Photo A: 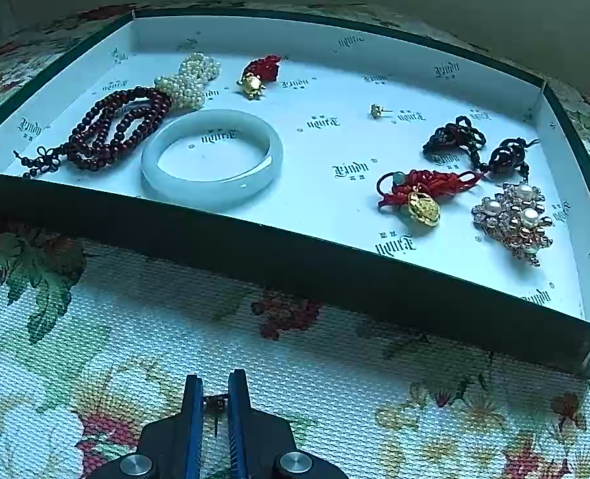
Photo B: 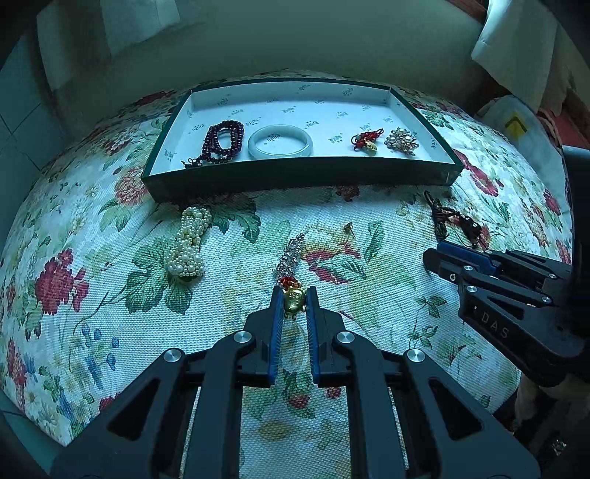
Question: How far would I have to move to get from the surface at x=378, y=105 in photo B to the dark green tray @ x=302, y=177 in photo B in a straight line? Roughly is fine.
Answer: Around 254 millimeters, point to point.

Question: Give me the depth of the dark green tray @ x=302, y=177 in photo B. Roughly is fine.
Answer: It's about 194 millimeters away.

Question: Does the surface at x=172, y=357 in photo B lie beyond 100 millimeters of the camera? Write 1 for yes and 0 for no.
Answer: 0

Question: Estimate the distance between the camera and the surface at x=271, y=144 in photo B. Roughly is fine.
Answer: Looks like 238 millimeters.

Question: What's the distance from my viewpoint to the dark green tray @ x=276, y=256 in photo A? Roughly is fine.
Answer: Maybe 132 millimeters.

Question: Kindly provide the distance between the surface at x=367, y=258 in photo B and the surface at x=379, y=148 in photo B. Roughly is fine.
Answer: 153 millimeters or so.

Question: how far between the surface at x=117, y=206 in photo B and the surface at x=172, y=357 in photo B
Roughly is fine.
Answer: About 205 millimeters apart.

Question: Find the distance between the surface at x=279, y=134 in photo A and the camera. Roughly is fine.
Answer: 213 millimeters.

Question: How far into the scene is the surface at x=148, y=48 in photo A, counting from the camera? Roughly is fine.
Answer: Roughly 294 millimeters from the viewpoint.

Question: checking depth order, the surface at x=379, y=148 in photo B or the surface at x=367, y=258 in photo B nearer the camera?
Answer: Looks like the surface at x=367, y=258 in photo B.

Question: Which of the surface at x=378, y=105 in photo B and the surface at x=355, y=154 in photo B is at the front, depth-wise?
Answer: The nearer one is the surface at x=355, y=154 in photo B.

